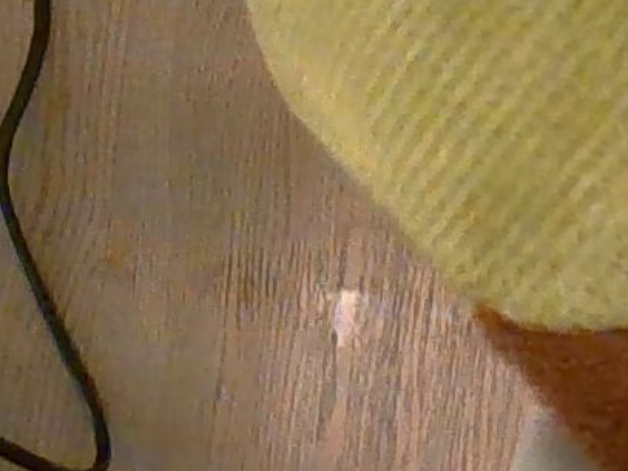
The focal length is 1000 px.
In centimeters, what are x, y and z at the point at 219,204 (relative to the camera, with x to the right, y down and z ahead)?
(-5.1, -1.7, 61.3)

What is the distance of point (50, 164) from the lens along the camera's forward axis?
0.635 meters

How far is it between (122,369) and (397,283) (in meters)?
0.167

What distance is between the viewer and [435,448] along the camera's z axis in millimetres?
581

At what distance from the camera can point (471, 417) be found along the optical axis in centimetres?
57.7

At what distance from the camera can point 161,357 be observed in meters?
0.617

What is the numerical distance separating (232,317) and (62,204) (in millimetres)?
117

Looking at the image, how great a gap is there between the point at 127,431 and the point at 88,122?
7.10 inches

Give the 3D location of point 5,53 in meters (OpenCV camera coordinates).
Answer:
(-0.171, -0.104, 0.642)

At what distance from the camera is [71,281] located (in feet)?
2.067

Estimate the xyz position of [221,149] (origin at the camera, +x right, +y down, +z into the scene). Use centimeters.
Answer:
(-5.0, -5.0, 61.4)

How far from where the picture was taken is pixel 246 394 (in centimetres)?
60.6

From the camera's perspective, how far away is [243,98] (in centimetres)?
61.2

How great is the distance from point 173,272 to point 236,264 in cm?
3.7

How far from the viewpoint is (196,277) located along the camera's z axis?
614 millimetres

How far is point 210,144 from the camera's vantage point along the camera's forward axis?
615 mm
